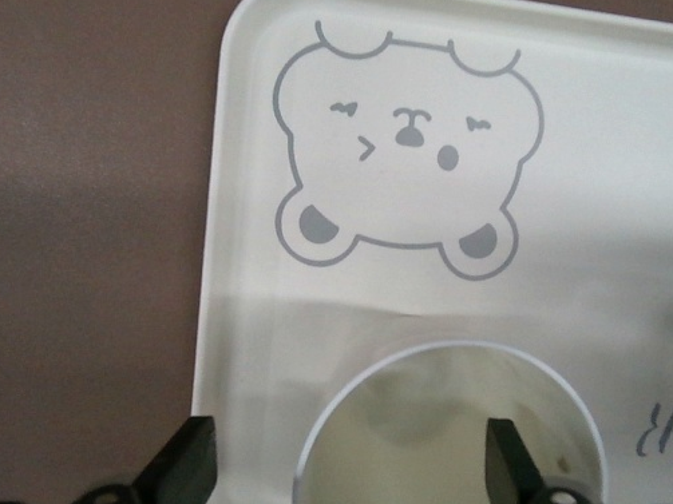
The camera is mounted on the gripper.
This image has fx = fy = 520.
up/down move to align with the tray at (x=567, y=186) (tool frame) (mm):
86 up
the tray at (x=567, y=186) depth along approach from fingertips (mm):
48
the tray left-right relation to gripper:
right
